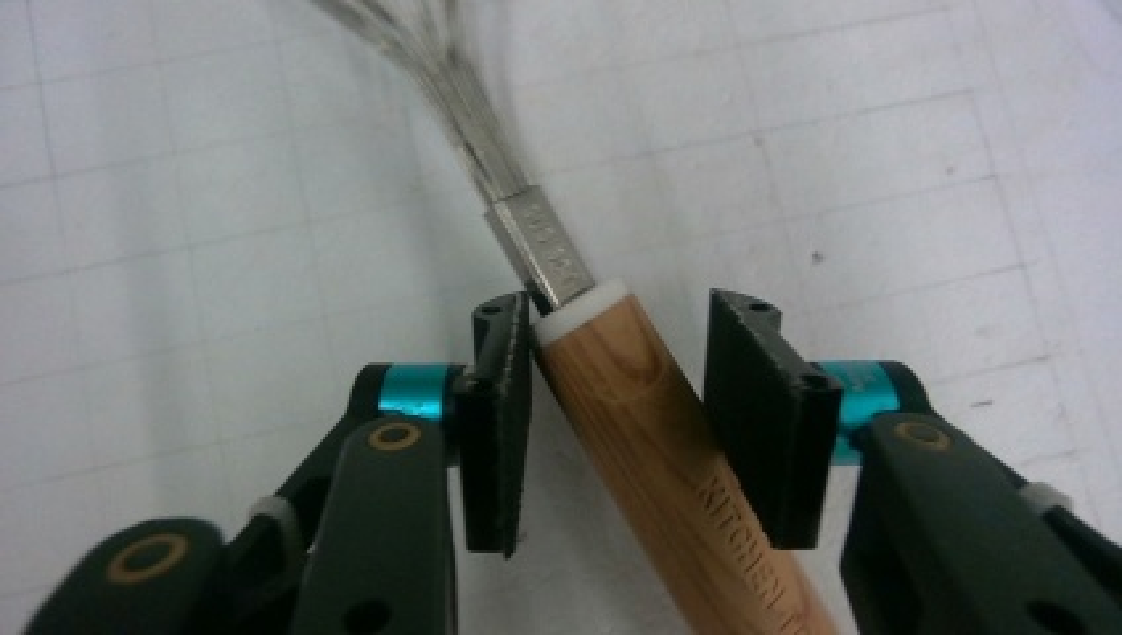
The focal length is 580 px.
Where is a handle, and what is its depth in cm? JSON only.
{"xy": [736, 586], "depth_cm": 8.3}
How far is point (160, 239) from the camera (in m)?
0.113
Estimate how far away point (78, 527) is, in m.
0.107
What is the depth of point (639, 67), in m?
0.120
